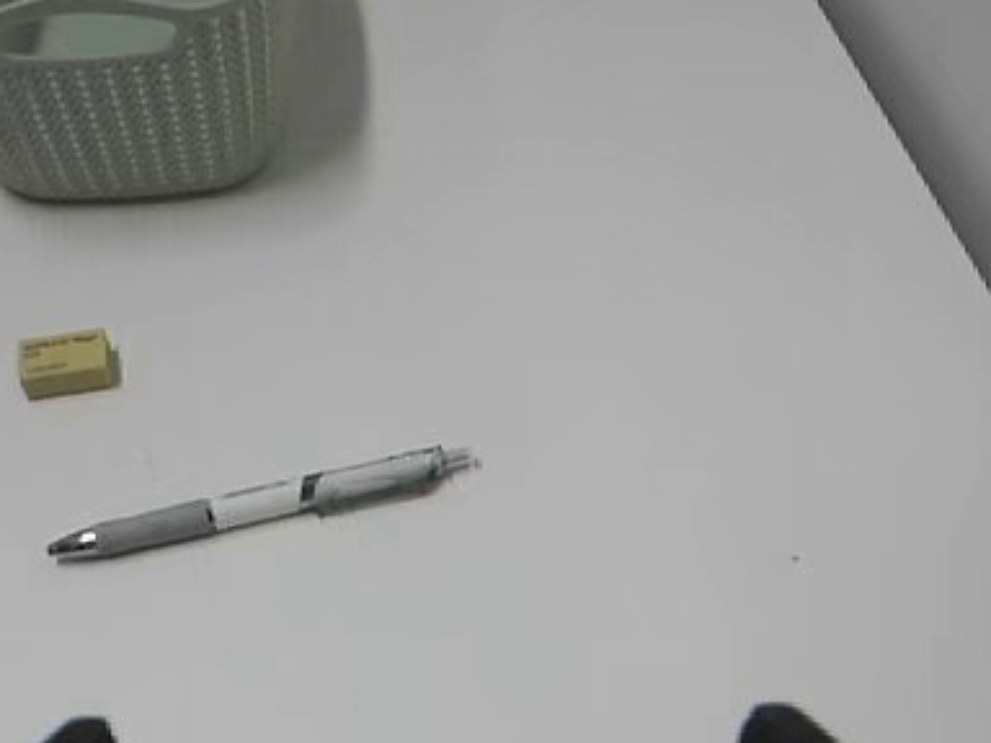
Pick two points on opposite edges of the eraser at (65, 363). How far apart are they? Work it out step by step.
Actual size ≈ 3.5 cm
Endpoints: (18, 371), (118, 355)
Apparent size = √((118 - 18)² + (371 - 355)²) = 101 px
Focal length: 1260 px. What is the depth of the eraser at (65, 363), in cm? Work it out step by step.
Distance = focal length · actual size / apparent size = 1260 · 3.5 / 101 = 43.7 cm
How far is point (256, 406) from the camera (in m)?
0.46
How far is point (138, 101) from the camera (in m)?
0.48
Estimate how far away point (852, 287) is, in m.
0.49
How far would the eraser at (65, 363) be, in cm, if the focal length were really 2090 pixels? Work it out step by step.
Distance = focal length · actual size / apparent size = 2090 · 3.5 / 101 = 72.4 cm
